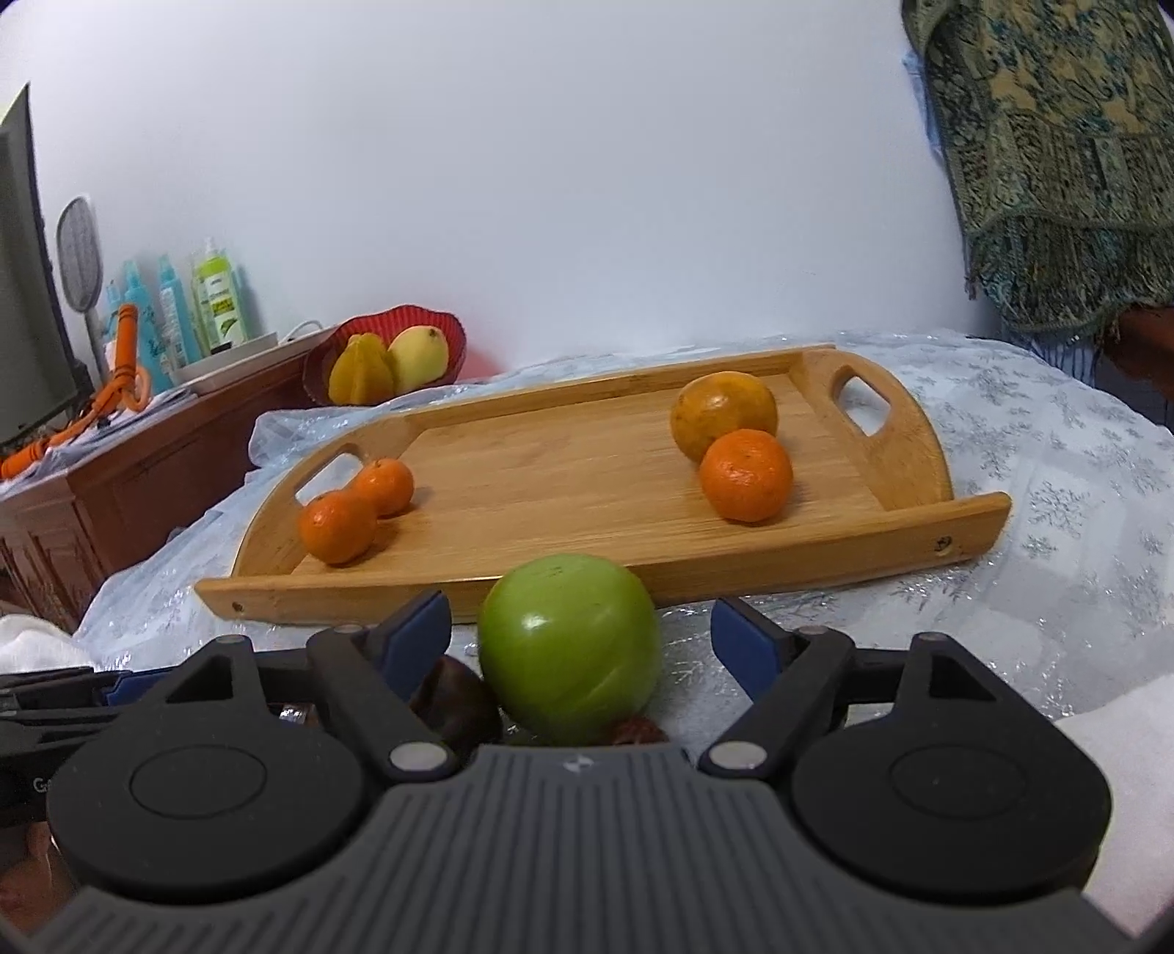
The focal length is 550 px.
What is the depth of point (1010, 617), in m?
0.145
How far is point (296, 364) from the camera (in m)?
0.644
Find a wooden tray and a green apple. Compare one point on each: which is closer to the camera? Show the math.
Wooden tray: at (577, 465), depth: about 31.8 cm
Green apple: at (569, 634), depth: about 14.4 cm
Depths: 14.4 < 31.8
Answer: green apple
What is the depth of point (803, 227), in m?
0.633
